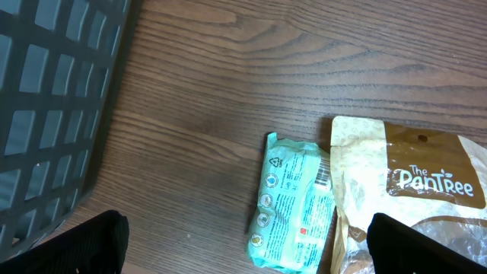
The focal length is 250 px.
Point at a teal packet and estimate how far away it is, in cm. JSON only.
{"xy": [291, 221], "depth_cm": 22.6}
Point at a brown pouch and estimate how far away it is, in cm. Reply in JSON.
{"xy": [409, 171], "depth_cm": 19.8}
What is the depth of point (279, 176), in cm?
22.8
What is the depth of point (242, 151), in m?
0.252
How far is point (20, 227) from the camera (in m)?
0.170
